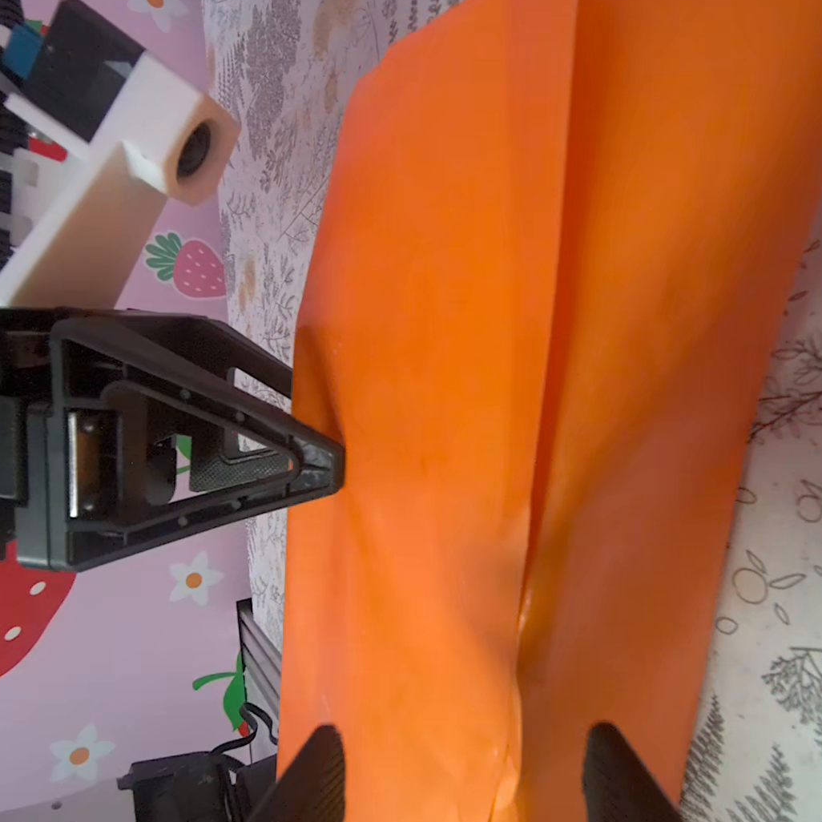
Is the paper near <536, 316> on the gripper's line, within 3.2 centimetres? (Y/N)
N
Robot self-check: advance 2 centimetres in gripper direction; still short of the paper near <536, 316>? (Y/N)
Y
